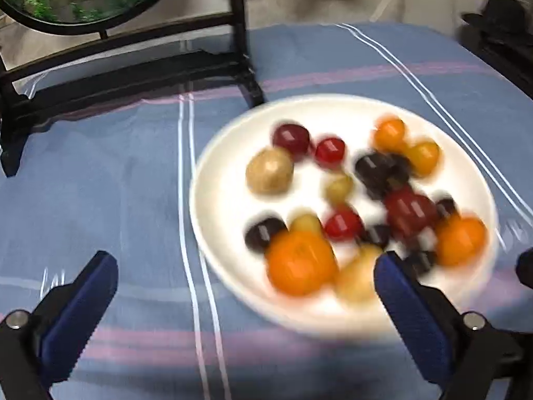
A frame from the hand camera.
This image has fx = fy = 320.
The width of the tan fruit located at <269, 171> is 3.9 cm.
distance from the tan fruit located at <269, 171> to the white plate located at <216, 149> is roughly 5.6 cm
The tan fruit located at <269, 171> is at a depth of 25.7 cm.
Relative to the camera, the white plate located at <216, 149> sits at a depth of 28.5 cm.
